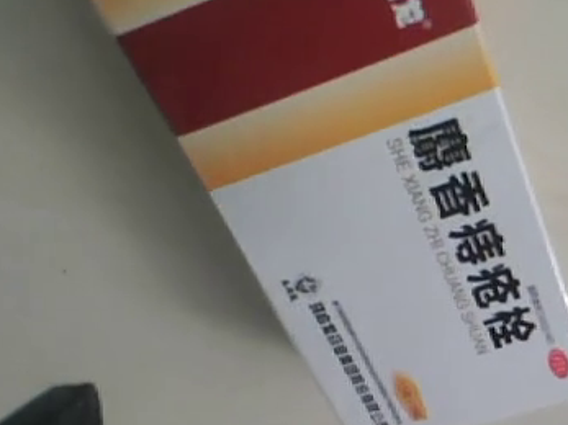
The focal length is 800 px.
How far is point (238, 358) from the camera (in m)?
0.215
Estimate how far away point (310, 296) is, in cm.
16.4
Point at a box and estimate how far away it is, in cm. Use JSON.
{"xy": [295, 25], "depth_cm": 13.3}
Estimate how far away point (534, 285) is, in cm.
16.4
